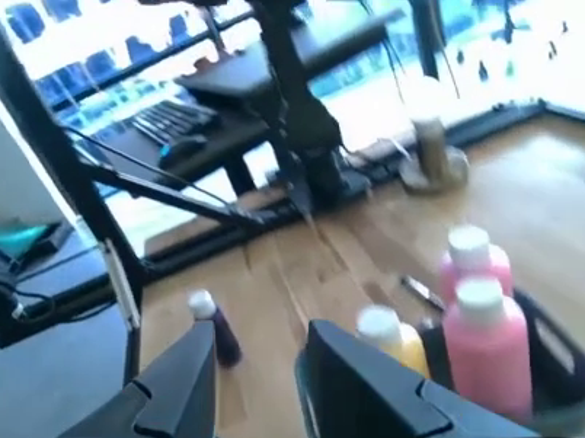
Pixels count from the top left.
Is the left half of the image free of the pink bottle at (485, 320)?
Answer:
yes
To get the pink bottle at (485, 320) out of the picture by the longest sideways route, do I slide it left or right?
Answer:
left
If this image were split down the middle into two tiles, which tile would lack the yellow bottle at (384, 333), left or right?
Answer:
left
